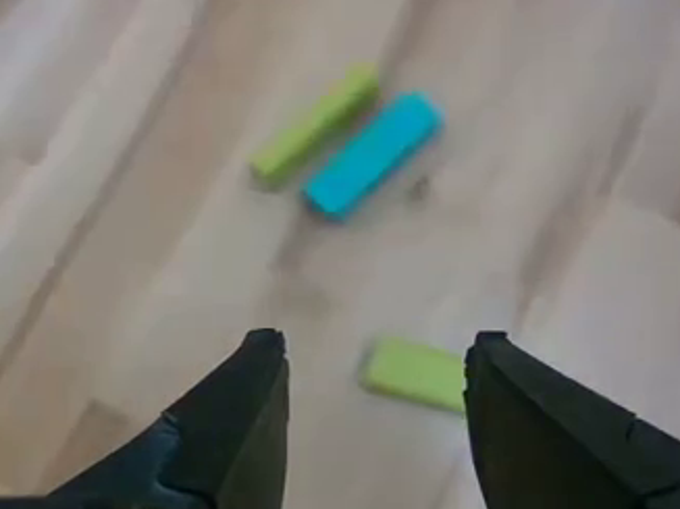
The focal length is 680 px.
required lateral move for the yellow-green block ... Right.
Up/down to aim the gripper at the yellow-green block (camera frame) ... Down.
the yellow-green block forward offset from fingertips along the gripper's pointing direction ... 17.0 centimeters.
